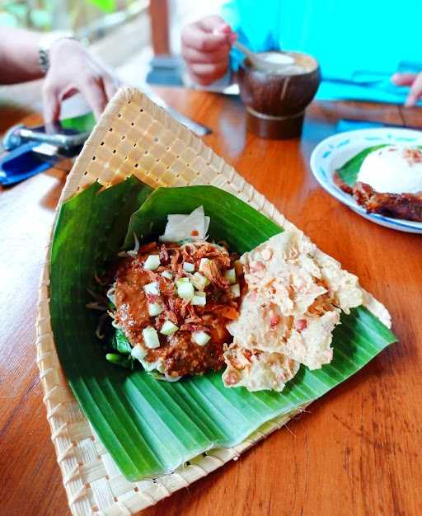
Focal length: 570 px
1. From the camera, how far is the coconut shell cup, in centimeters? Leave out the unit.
68.3
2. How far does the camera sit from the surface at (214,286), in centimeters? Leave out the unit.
48.7
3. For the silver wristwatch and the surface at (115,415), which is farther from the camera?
silver wristwatch
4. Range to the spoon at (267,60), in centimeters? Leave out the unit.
70.9
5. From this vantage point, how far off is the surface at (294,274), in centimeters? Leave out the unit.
48.5
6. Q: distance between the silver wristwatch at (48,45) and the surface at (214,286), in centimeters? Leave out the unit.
47.5
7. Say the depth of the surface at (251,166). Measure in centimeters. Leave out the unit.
68.4
